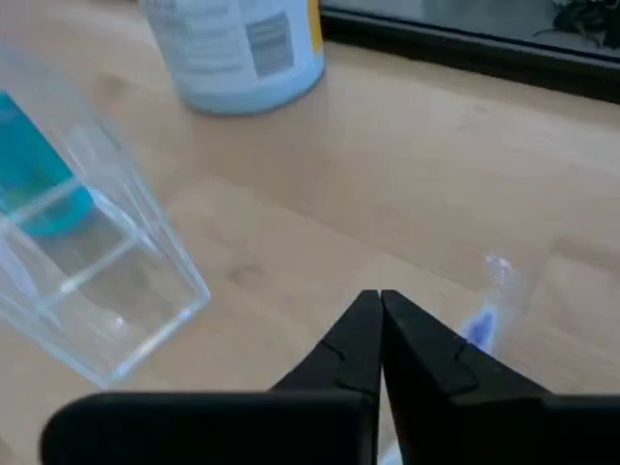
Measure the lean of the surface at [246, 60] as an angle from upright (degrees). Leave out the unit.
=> 1
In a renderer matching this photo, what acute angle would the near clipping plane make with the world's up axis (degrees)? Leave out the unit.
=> 48
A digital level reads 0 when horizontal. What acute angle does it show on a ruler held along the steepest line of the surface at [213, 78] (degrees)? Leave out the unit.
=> 90
